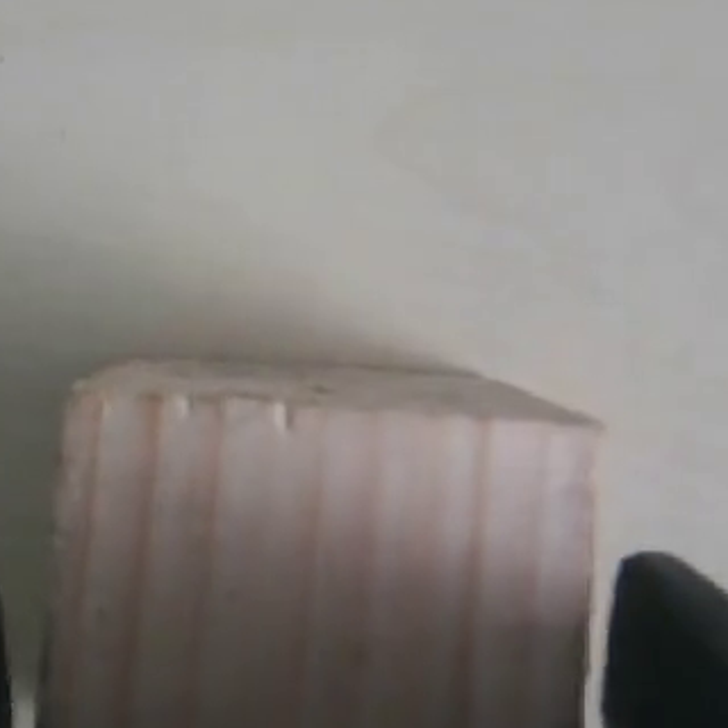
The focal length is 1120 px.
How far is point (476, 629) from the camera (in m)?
0.101
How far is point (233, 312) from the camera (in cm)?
15.1
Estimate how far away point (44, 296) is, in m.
0.151
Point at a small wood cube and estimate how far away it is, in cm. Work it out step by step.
Pixel: (312, 692)
Edge pixels: (49, 640), (585, 656)
Size in pixels = sqrt((585 - 49)^2 + (656 - 640)^2) = 536 px
Actual size ≈ 4.8 cm
Distance from the camera = focal length * actual size / size in pixels = 1120 * 4.8 / 536 = 10.0 cm
